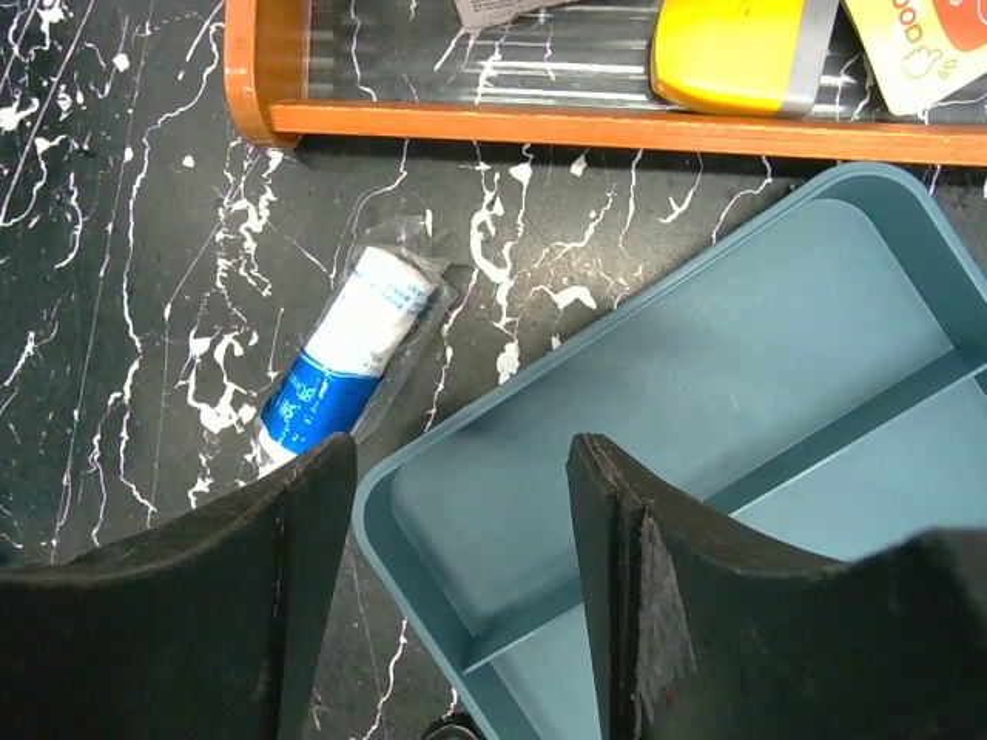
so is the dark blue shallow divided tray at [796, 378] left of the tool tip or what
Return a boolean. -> false
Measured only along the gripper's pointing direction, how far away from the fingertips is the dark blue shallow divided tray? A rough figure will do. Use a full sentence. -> The along-axis distance from the fingertips to the dark blue shallow divided tray works out to 52 mm.
